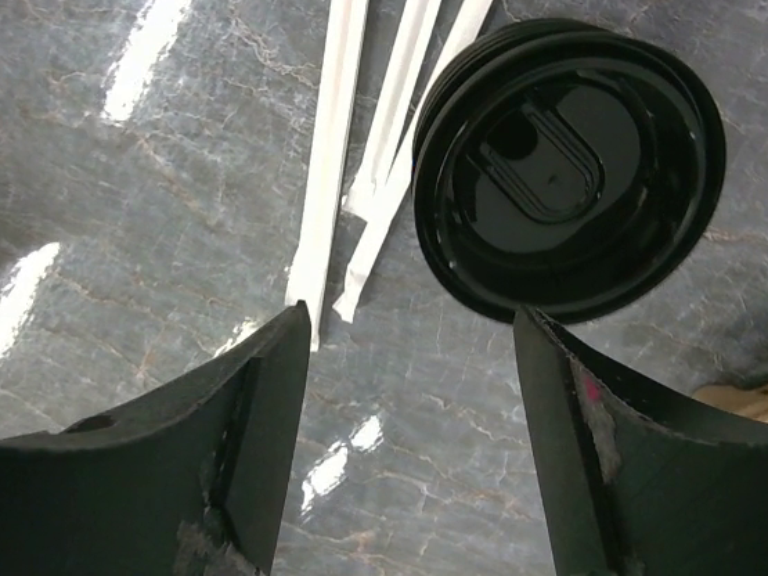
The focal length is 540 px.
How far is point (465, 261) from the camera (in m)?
0.17
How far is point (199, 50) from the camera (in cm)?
20.4
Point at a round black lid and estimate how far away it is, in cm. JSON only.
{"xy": [570, 168], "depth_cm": 17.2}
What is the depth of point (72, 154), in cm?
22.6
